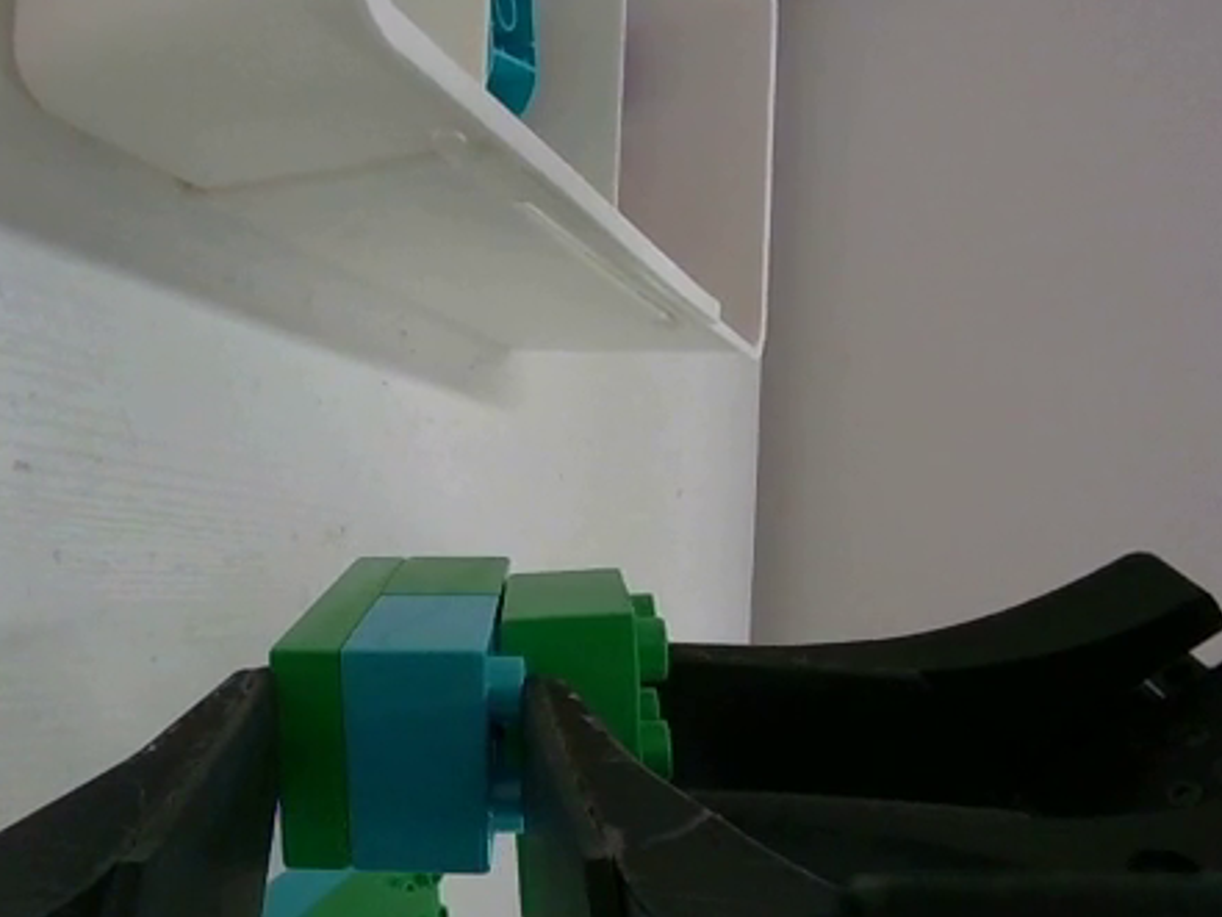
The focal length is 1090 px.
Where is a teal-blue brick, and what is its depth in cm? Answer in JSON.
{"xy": [425, 674], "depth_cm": 14.1}
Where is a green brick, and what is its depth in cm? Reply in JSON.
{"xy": [306, 657], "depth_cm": 14.1}
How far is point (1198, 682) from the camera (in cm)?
19.2
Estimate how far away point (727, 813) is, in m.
0.153
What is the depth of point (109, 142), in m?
0.235
